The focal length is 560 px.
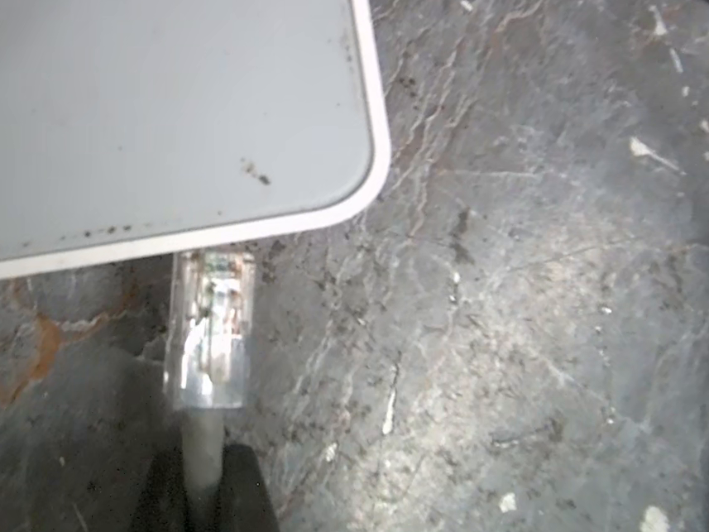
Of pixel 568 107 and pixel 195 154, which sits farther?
pixel 568 107

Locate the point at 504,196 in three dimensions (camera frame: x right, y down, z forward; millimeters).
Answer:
(26, -13, 115)

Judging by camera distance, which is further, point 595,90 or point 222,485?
point 595,90

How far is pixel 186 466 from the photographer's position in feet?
0.283

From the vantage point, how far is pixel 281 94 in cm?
8.1

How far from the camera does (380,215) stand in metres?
0.107

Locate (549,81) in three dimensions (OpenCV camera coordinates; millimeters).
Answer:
(36, -34, 116)

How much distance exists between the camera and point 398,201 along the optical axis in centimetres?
10.8

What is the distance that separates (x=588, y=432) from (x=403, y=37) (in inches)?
2.99

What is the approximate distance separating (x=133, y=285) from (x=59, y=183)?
27 mm

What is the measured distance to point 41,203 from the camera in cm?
7.0

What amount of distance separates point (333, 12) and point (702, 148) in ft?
0.266

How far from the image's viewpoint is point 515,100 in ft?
0.374

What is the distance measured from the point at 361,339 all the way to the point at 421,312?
0.012 metres

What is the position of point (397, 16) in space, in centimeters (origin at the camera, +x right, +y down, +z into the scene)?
(0.8, -4.4, 10.6)

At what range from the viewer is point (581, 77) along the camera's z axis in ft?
0.386

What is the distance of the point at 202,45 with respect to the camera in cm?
7.6

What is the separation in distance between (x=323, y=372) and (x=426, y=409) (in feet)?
0.065

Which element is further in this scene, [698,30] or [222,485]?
[698,30]

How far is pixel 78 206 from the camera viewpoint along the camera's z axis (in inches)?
2.83
